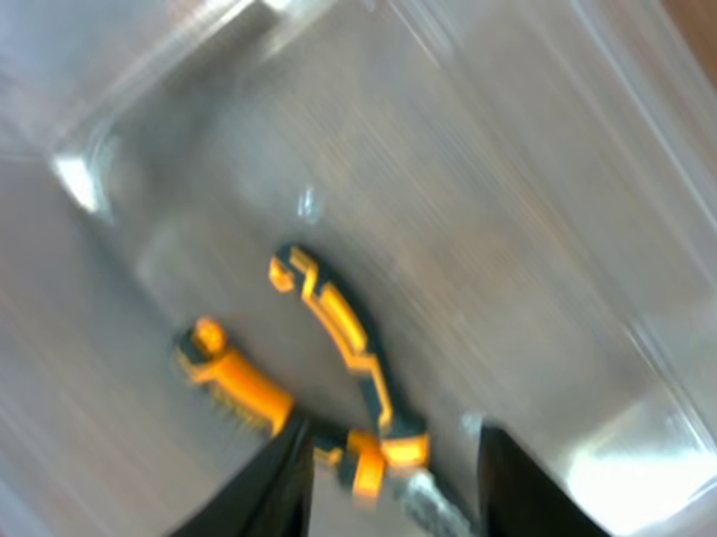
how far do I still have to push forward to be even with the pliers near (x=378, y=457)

80 millimeters.

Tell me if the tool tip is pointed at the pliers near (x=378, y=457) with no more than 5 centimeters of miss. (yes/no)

No.

